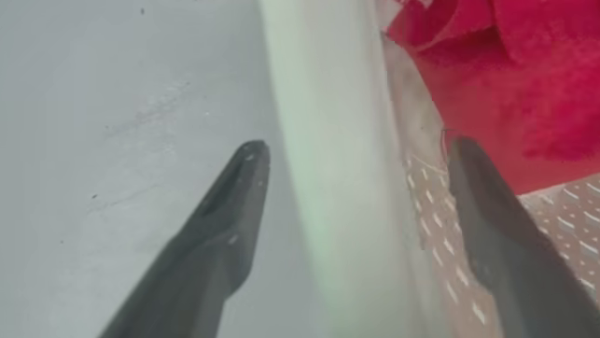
Question: Is it the spot at (8,204) or the spot at (81,35) that's farther from the camera?
Answer: spot at (8,204)

Question: Any idea how far the spot at (93,133) is from the spot at (51,9) in metres? Leave out the unit.
Answer: 0.059

Question: Please report the distance between the lens and the spot at (93,133). [metres] Leave out the unit.
Answer: 0.237

Question: Could you estimate how far the spot at (62,4) is from the camera in metres? Leave out the unit.
Answer: 0.210

Question: Checking: how far is the spot at (189,149) from my camera right now in metres? Leave out the unit.
Answer: 0.240

Question: What's the distance from my viewpoint to the spot at (56,114) in metres? Leave out the unit.
Answer: 0.233

